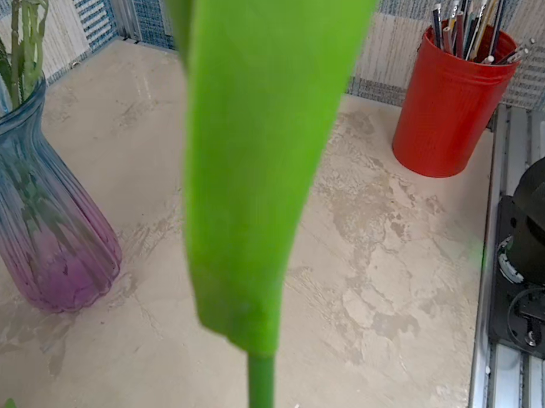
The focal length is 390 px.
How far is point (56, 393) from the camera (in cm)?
36.6
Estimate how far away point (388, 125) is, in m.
0.615
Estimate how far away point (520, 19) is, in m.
0.554
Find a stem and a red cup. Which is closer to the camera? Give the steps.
Stem: pixel (260, 364), depth ~ 7.7 cm
Red cup: pixel (456, 90), depth ~ 45.5 cm
Depths: 7.7 < 45.5
Closer: stem
